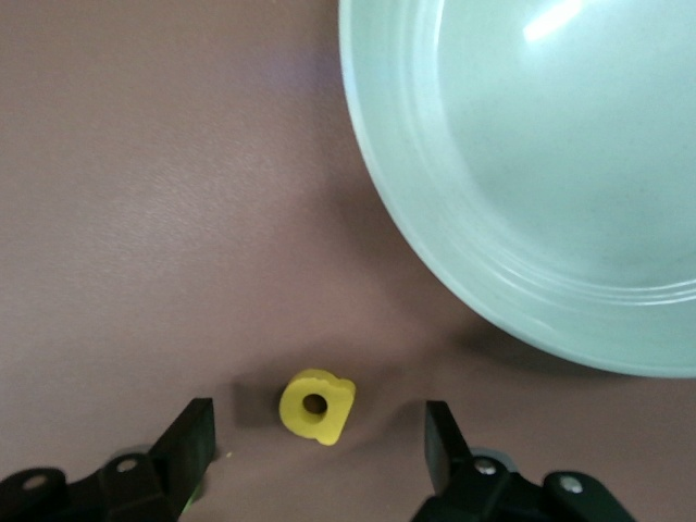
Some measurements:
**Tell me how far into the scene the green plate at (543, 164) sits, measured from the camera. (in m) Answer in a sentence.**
It's roughly 0.137 m from the lens.

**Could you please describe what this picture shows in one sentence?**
A small yellow object with a round hole lies on a brownish surface between two black gripper fingers, with part of a pale green plate at the upper right.

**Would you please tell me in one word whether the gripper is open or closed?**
Open

